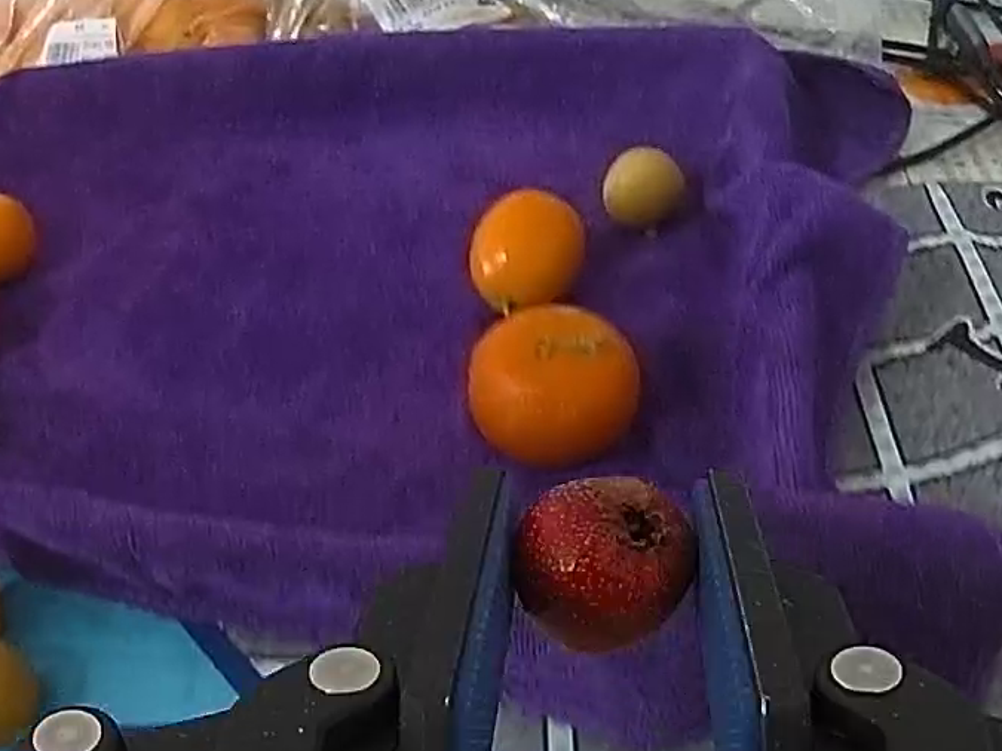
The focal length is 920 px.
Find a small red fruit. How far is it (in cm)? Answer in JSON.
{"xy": [598, 549], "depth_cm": 10.3}
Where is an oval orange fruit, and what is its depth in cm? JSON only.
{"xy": [557, 382], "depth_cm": 21.1}
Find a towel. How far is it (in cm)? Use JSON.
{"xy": [211, 408], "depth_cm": 24.5}
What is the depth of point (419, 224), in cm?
29.7
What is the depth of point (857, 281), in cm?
22.4
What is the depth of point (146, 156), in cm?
33.4
